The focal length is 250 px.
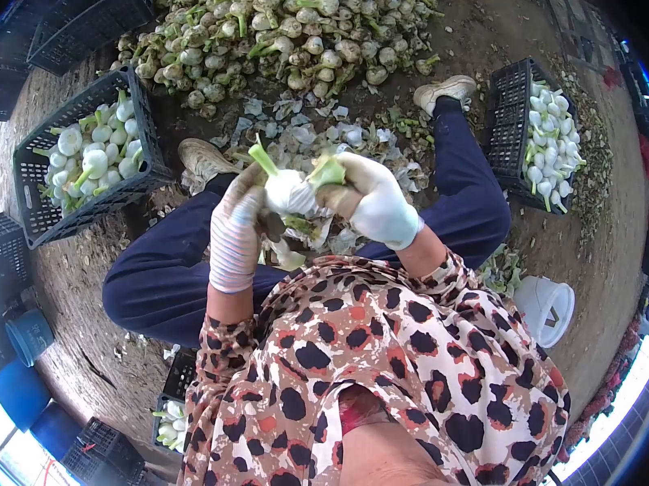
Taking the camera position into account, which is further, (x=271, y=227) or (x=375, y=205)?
(x=271, y=227)

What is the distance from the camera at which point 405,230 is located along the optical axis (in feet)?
0.902

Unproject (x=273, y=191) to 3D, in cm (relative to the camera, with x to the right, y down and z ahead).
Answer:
(-5.8, -6.0, 27.7)

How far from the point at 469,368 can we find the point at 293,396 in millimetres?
165

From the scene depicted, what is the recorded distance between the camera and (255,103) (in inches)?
23.78

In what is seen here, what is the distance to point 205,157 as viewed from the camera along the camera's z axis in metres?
0.533

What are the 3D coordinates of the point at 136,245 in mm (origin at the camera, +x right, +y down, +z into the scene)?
(-337, 1, 358)

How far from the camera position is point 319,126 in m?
0.631

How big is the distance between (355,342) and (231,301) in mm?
162

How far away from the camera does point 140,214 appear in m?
0.607

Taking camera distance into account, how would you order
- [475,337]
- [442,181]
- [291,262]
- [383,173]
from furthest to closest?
[291,262] > [442,181] > [383,173] > [475,337]

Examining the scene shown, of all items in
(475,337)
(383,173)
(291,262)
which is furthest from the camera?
(291,262)

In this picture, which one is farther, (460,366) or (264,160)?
(264,160)

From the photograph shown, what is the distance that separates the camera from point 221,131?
605 mm

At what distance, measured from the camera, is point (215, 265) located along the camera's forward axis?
0.283m

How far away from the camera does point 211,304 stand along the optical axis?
0.293 m

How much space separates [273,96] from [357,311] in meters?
0.623

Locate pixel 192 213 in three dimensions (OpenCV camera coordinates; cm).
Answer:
(-26.8, -6.2, 46.0)

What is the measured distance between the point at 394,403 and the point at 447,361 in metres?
0.064

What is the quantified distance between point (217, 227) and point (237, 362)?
0.185 m

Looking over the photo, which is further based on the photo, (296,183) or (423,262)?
(423,262)

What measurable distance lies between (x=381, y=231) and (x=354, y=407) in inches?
7.25

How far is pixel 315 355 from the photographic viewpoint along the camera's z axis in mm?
241
